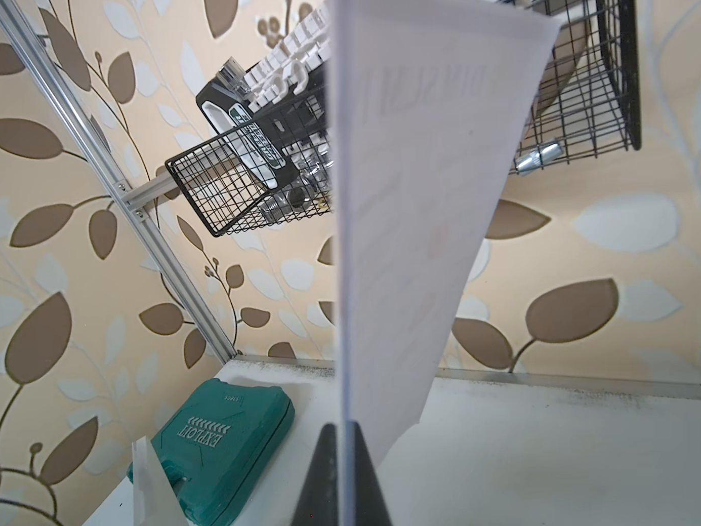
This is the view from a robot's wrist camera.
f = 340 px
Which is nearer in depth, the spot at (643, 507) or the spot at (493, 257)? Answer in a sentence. The spot at (643, 507) is closer.
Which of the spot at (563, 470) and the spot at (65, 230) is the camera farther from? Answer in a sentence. It would be the spot at (65, 230).
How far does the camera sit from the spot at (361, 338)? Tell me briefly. Close to 87 mm.
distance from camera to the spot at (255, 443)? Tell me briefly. Around 512 mm.
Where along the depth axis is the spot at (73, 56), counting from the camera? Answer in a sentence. It's roughly 571 mm from the lens.
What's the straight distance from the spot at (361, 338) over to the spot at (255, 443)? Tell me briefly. 506 mm
